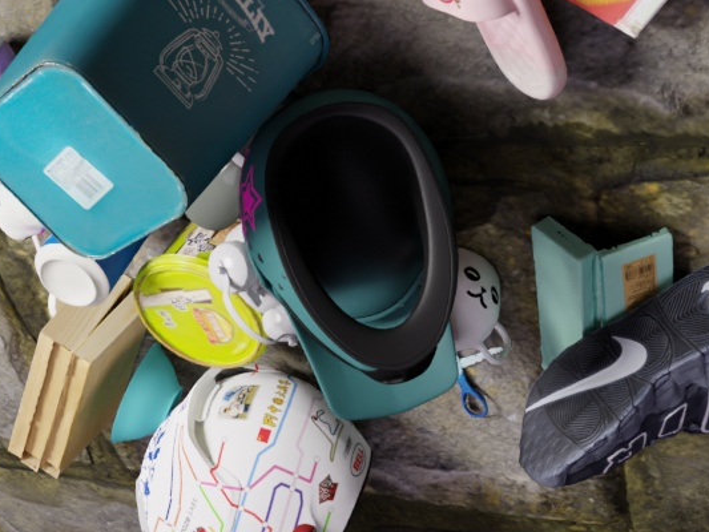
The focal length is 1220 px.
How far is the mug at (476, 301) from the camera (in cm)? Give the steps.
Endpoints: (465, 248), (486, 363)
Real size ≈ 10.8 cm
Size in the image = √((486 - 465)² + (363 - 248)²) = 117 px
Distance = focal length × real size / size in the image = 1220 × 10.8 / 117 = 112.6 cm
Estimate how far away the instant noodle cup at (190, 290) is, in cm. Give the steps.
Endpoints: (187, 225), (252, 364)
Real size ≈ 15.3 cm
Size in the image = √((252 - 187)² + (364 - 225)²) = 153 px
Distance = focal length × real size / size in the image = 1220 × 15.3 / 153 = 122.0 cm
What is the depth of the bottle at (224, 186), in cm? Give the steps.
Endpoints: (249, 144), (186, 217)
Real size ≈ 9.0 cm
Size in the image = √((249 - 186)² + (217 - 144)²) = 96 px
Distance = focal length × real size / size in the image = 1220 × 9.0 / 96 = 114.4 cm
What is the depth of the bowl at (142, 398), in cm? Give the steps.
Endpoints: (159, 343), (112, 442)
Real size ≈ 12.2 cm
Size in the image = √((159 - 112)² + (442 - 343)²) = 110 px
Distance = focal length × real size / size in the image = 1220 × 12.2 / 110 = 135.3 cm
